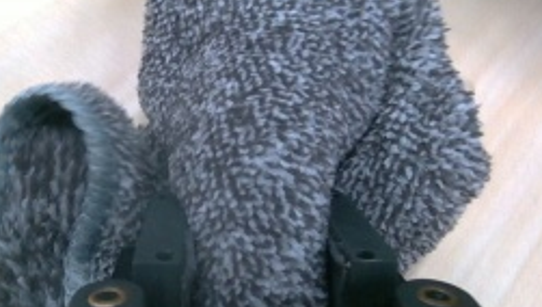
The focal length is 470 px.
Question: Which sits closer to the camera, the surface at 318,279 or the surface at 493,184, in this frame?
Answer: surface at 318,279

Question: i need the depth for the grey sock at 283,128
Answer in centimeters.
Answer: 8.1

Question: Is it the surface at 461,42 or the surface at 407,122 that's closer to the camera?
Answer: surface at 407,122

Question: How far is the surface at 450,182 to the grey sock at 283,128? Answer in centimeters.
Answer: 3.7

